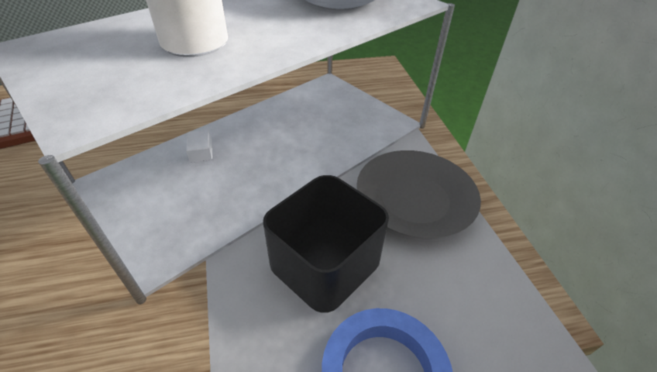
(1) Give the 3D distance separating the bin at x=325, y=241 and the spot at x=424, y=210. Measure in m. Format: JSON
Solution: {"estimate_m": 0.134}
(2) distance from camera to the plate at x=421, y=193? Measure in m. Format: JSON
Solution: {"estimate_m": 0.490}
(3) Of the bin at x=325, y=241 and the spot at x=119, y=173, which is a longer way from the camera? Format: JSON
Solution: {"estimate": "spot at x=119, y=173"}
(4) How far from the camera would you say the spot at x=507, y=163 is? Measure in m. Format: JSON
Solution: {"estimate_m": 0.873}
